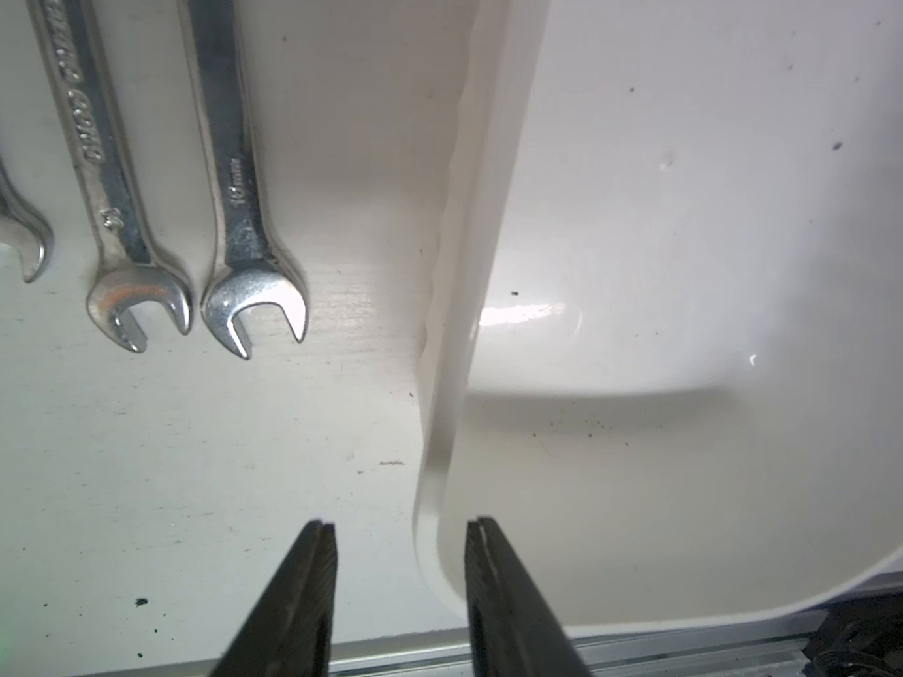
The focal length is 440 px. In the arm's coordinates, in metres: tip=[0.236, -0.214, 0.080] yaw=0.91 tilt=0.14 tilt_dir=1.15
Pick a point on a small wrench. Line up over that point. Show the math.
Small wrench: at (252, 275)
Spot straight below the gripper: (379, 353)
Offset right in the image ≈ -0.040 m
Offset up in the image ≈ 0.031 m
Image right, in the arm's axes = (cos(yaw), sin(yaw)) = (cos(0.91), sin(0.91)) = (0.614, 0.790)
Image up, in the arm's axes = (-sin(yaw), cos(yaw)) = (-0.790, 0.614)
Move = offset right × image right + offset up × image up = -0.040 × (0.614, 0.790) + 0.031 × (-0.790, 0.614) = (-0.049, -0.013) m
Goal = tip + move = (0.236, -0.214) + (-0.049, -0.013) = (0.187, -0.227) m
Length of the move = √((-0.049)² + (-0.013)²) = 0.051 m
Lined up to begin with (within 0.02 m)? 0.051 ≥ 0.02, so no
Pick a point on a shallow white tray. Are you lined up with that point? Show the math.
Shallow white tray: at (731, 357)
Spot straight below the gripper: (379, 353)
Offset right in the image ≈ 0.142 m
Offset up in the image ≈ -0.011 m
Image right, in the arm's axes = (cos(yaw), sin(yaw)) = (cos(0.91), sin(0.91)) = (0.614, 0.790)
Image up, in the arm's axes = (-sin(yaw), cos(yaw)) = (-0.790, 0.614)
Move = offset right × image right + offset up × image up = 0.142 × (0.614, 0.790) + (-0.011) × (-0.790, 0.614) = (0.096, 0.105) m
Goal = tip + move = (0.236, -0.214) + (0.096, 0.105) = (0.332, -0.109) m
Length of the move = √(0.096² + 0.105²) = 0.142 m
Lined up (within 0.02 m)? 0.142 ≥ 0.02, so no
